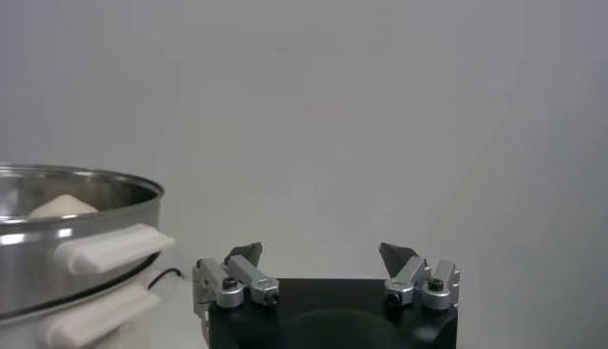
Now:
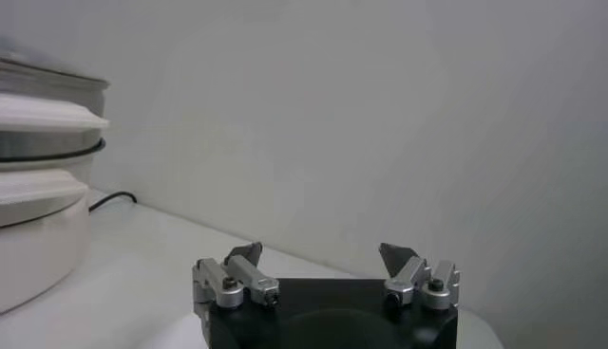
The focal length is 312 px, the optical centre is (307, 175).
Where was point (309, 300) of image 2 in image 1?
on the gripper
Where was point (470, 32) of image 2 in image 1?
[485, 98]
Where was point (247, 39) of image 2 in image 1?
[274, 119]
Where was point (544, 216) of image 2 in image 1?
[589, 268]
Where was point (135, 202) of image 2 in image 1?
[180, 276]
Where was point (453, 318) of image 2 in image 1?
on the gripper
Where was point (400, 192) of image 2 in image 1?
[436, 251]
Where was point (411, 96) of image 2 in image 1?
[436, 160]
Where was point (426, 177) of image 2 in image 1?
[460, 236]
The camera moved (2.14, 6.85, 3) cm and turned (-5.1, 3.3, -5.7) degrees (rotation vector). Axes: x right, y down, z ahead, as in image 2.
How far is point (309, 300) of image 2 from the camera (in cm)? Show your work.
In image 1: it moves with the camera, so can't triangulate
Estimated depth ≈ 14.7 cm
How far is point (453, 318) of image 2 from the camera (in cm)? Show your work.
In image 1: it moves with the camera, so can't triangulate
Estimated depth ≈ 14.0 cm
